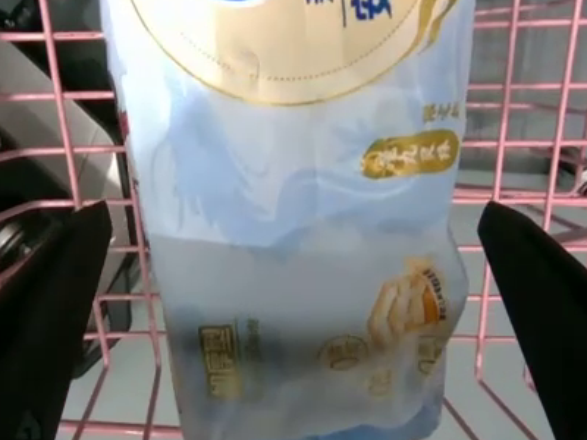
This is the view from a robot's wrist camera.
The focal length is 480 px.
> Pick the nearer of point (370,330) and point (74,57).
point (370,330)
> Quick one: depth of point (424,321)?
about 4.1 in
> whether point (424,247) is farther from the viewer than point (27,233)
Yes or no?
no
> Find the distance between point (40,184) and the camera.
about 22.6 in
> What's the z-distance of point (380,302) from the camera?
about 3.8 in
